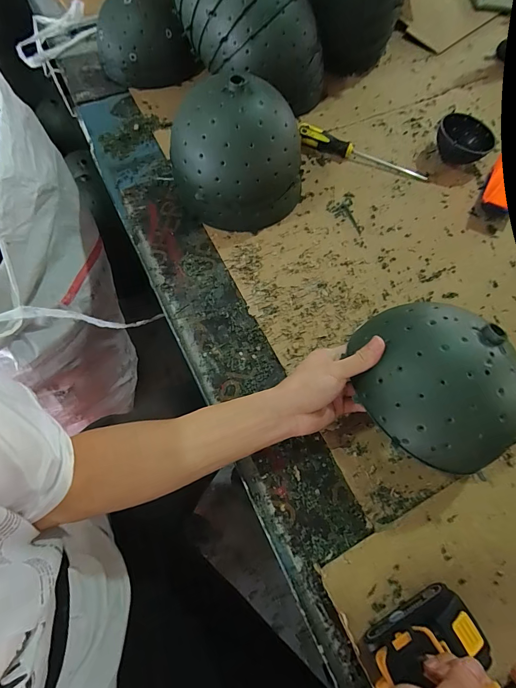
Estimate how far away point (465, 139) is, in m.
0.626
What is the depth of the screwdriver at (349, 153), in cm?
64.0
